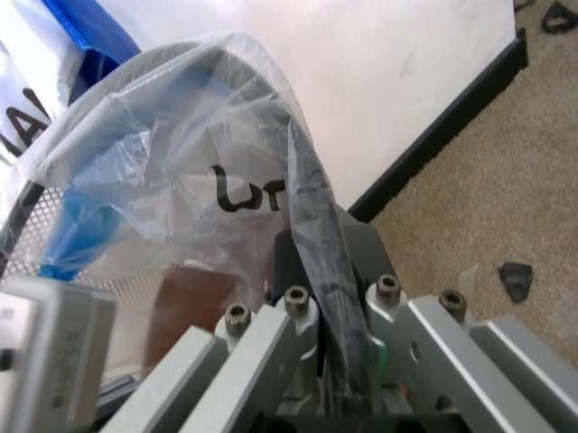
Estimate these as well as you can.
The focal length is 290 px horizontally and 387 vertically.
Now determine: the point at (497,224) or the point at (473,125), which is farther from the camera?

That's the point at (473,125).

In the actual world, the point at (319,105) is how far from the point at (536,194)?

It's about 32.4 cm.

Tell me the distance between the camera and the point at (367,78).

It's about 43.6 cm away.

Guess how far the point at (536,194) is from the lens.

About 41.1 cm.

